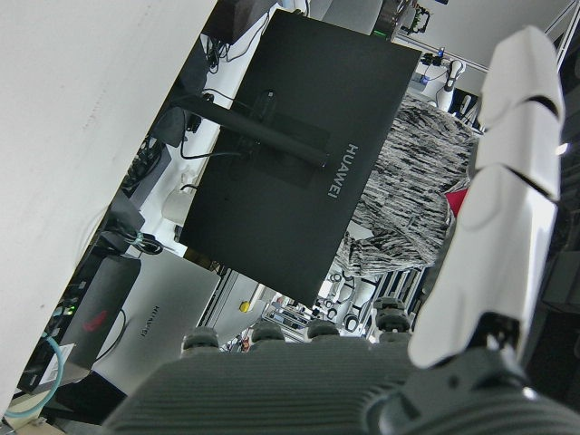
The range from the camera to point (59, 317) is 70 centimeters.
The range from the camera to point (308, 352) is 10 centimeters.
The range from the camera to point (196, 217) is 88 centimeters.
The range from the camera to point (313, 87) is 83 centimeters.
